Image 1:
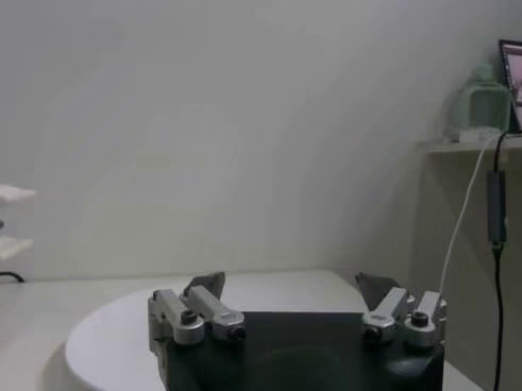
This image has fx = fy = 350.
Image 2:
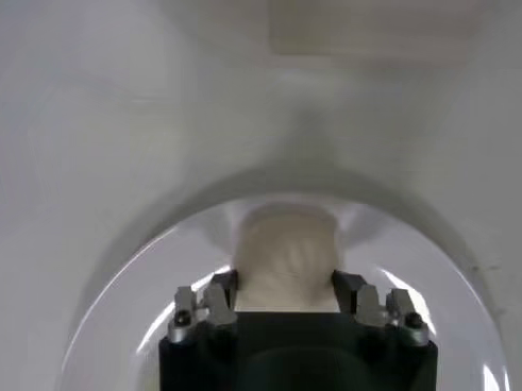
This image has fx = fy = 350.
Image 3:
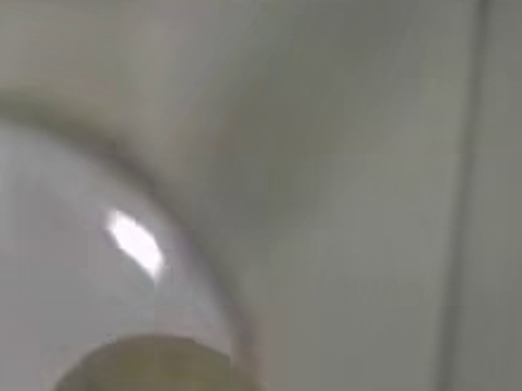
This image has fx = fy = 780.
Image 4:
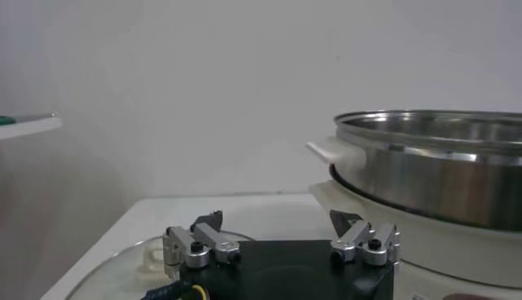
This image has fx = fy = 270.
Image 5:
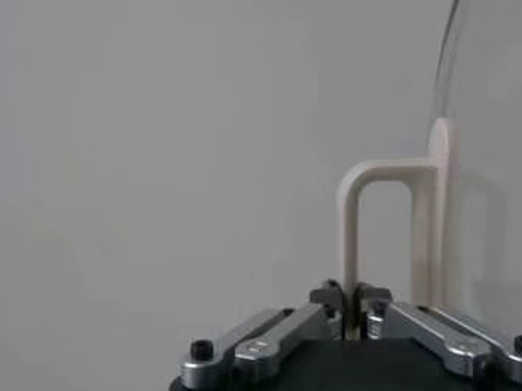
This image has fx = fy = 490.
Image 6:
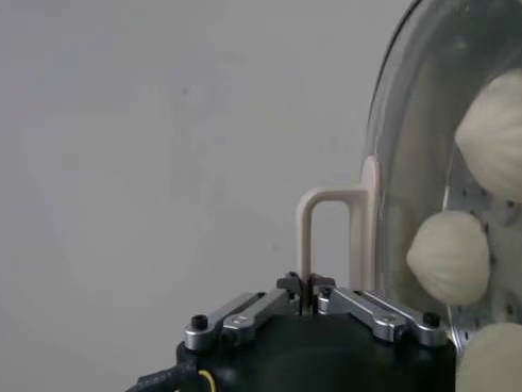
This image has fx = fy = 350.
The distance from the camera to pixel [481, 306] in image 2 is 10.2 inches.
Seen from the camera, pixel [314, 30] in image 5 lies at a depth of 19.8 inches.
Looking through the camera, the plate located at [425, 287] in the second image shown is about 10.0 inches away.
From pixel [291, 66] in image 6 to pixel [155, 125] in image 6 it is 8.5 inches.
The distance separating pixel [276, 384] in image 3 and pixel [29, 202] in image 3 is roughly 7.2 inches.
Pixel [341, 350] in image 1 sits 5.2 inches from the camera.
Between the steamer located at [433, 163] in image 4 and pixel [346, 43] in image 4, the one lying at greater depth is pixel [346, 43] in image 4.
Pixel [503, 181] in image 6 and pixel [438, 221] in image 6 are 3.8 inches apart.
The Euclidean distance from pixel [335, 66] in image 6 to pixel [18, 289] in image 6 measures 23.2 inches.
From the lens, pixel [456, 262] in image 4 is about 9.4 inches away.
